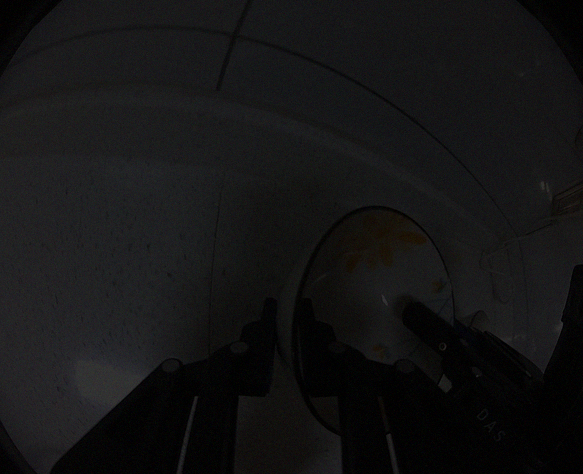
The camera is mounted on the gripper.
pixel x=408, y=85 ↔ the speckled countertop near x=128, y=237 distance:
0.157 meters
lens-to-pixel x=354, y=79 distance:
0.074 meters
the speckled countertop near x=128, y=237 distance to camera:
0.098 meters
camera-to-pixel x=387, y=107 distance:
0.087 meters
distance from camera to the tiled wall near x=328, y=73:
0.073 meters
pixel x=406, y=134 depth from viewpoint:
0.101 meters
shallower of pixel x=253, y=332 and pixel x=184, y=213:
Pixel x=253, y=332
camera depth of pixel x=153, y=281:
0.099 meters
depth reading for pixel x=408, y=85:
0.070 meters
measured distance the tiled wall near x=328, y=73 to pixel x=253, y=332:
0.113 meters
